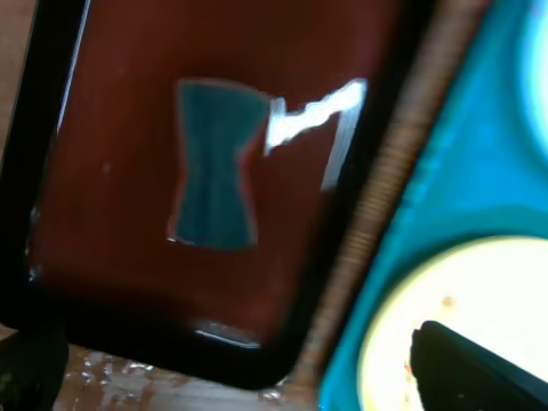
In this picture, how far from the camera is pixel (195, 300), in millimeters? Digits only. 245
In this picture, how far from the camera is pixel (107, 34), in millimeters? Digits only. 208
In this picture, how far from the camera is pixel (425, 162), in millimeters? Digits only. 249
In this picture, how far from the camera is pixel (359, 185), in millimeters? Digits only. 240
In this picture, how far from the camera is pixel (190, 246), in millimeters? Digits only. 238
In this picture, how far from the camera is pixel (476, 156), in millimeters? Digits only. 253
